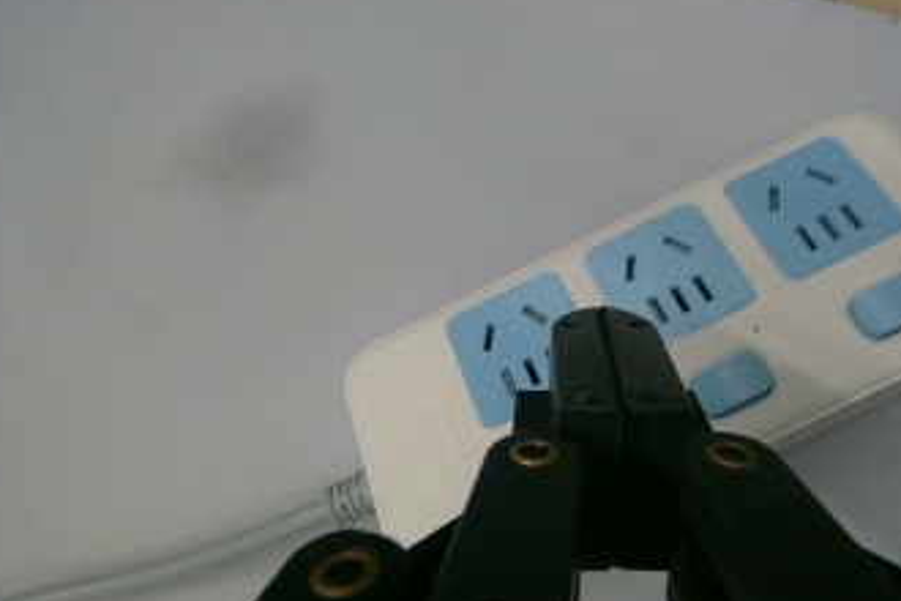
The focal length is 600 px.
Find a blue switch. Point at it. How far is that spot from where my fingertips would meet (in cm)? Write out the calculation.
Where the fingertips would meet: at (583, 345), depth ~ 11.2 cm
Blue switch: at (730, 381), depth ~ 13.9 cm
Forward = object depth - fingertip depth = 13.9 - 11.2 = 2.7 cm
Right of the fingertips ~ 3.6 cm
Down from the fingertips ~ 1.0 cm
Straight-line distance = sqrt(forward**2 + right**2 + down**2) = sqrt(2.7**2 + 3.6**2 + 1.0**2) = 4.6 cm
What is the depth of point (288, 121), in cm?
25.4
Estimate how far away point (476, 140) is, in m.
0.22
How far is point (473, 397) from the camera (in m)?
0.15
